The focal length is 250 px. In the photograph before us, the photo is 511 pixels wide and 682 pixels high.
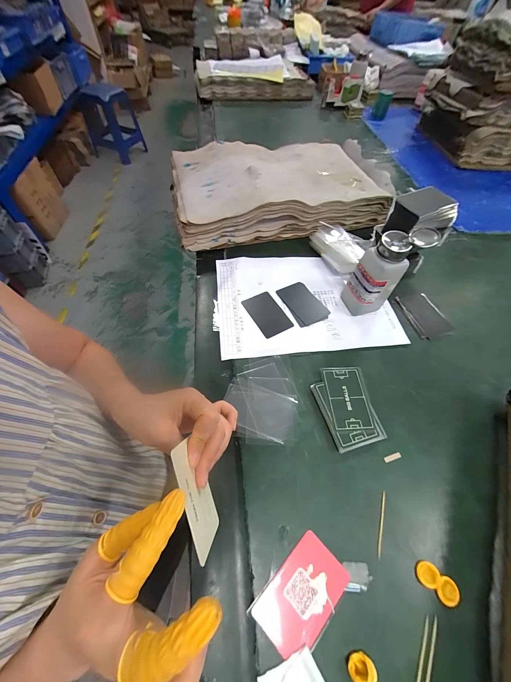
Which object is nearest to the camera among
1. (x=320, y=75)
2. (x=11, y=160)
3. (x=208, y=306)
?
(x=208, y=306)

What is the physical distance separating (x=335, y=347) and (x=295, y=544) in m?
0.25

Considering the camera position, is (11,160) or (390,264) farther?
(11,160)

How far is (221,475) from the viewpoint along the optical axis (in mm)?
296

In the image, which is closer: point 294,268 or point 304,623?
point 304,623

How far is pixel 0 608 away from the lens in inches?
6.84

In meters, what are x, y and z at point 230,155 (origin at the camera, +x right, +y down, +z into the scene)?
(-0.051, -0.378, 0.507)

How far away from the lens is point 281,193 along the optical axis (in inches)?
18.25

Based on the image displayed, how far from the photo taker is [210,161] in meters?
0.50

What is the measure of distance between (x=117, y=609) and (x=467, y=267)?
0.69m

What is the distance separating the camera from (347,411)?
0.32 m

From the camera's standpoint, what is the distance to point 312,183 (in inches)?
19.64

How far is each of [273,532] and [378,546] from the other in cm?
10.9

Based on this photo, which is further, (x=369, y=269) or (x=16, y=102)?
(x=16, y=102)

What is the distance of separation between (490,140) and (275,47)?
0.98 meters

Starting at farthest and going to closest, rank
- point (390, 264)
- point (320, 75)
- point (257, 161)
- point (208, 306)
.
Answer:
1. point (320, 75)
2. point (257, 161)
3. point (208, 306)
4. point (390, 264)

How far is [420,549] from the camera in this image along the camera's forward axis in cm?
25.8

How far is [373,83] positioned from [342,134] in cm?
48.2

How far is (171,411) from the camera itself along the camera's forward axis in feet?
0.78

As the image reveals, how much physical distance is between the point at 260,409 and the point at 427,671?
0.26m

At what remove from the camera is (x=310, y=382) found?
0.35 meters

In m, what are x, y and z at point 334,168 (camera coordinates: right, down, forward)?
(0.169, -0.369, 0.534)

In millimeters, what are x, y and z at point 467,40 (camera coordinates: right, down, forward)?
(601, -850, 704)
